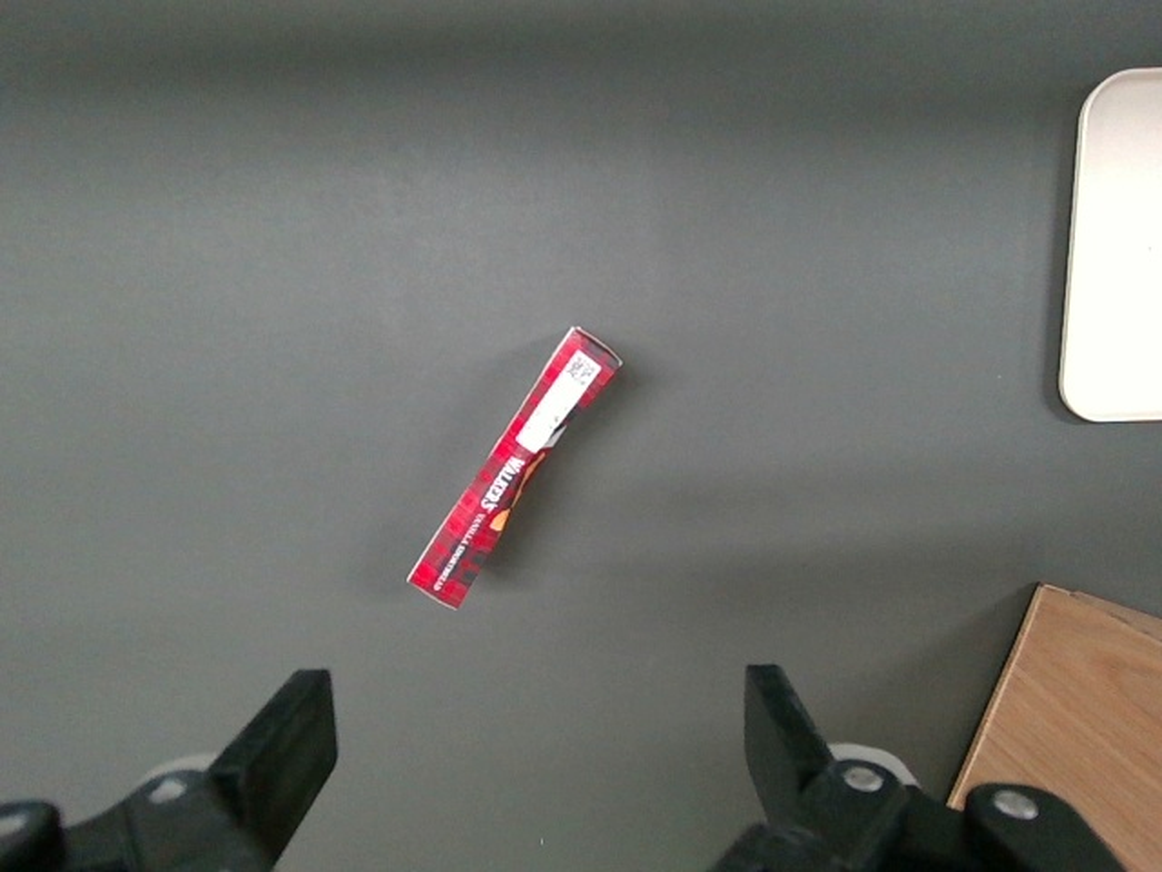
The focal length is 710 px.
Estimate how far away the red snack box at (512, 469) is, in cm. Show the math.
True span ~ 22.4 cm
Opposite edges: (428, 596), (598, 341)
Span in pixels = sqrt((598 - 428)**2 + (596 - 341)**2) = 306 px
Distance = focal length * true span / span in pixels = 710 * 22.4 / 306 = 52.0 cm
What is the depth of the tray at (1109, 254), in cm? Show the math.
True span ~ 25.6 cm
Opposite edges: (1109, 79), (1109, 422)
Span in pixels = 422 - 79 = 343 px
Distance = focal length * true span / span in pixels = 710 * 25.6 / 343 = 53.0 cm
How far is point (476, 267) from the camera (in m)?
0.535
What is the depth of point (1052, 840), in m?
0.086
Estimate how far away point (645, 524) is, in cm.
56.6
